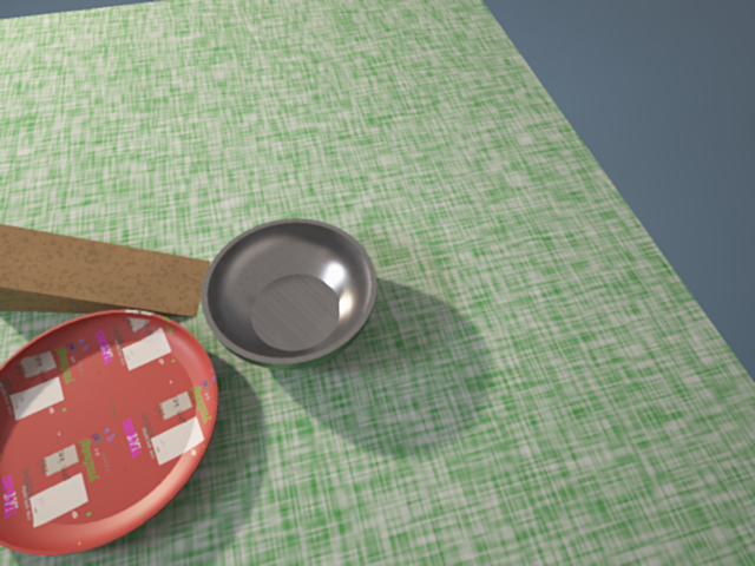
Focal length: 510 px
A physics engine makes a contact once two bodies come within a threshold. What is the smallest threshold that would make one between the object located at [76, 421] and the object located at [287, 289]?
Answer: 1.2 cm
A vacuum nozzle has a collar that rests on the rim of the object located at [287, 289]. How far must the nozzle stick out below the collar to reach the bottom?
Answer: 3.4 cm
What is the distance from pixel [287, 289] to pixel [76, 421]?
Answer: 15.6 cm
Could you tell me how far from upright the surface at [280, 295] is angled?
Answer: 90°
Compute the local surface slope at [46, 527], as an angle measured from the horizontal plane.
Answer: 19°
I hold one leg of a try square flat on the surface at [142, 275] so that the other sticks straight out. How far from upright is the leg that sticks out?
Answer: 15°
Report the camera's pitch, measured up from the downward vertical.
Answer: 34°
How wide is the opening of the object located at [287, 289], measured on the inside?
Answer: 10.6 cm
